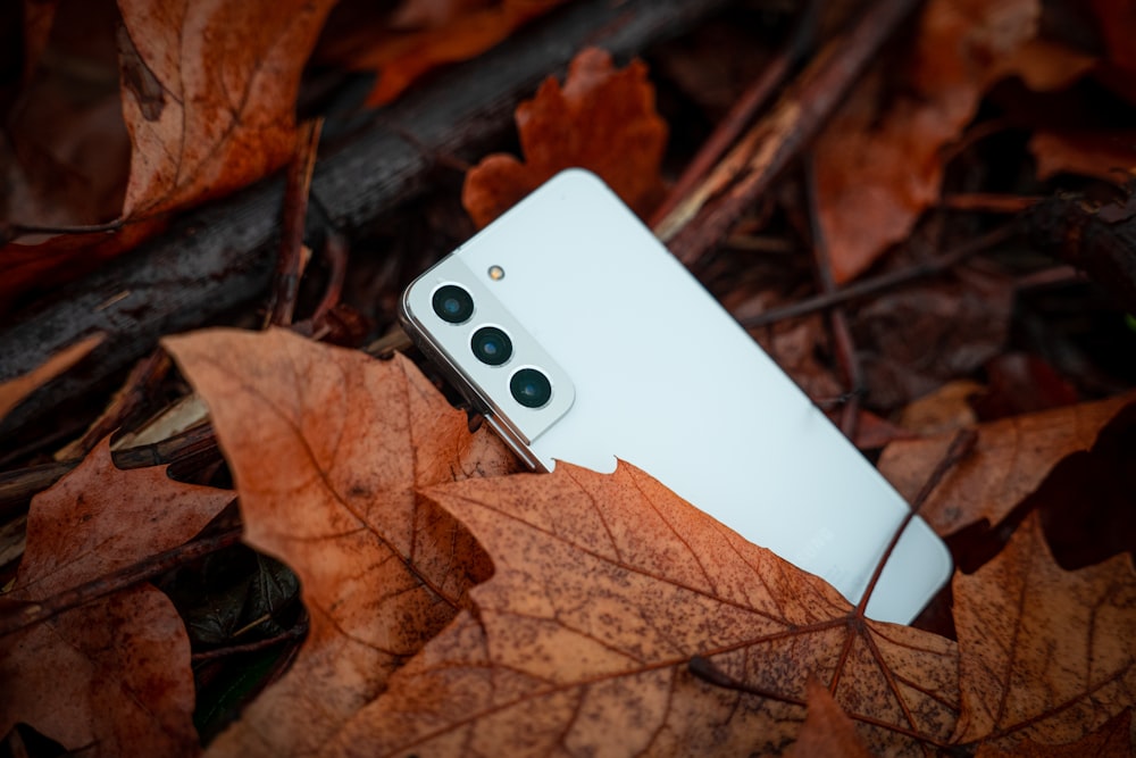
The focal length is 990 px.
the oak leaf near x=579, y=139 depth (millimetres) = 271
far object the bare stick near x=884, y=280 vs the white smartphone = bare stick
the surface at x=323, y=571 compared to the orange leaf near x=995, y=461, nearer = surface at x=323, y=571
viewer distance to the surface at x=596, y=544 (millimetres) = 201
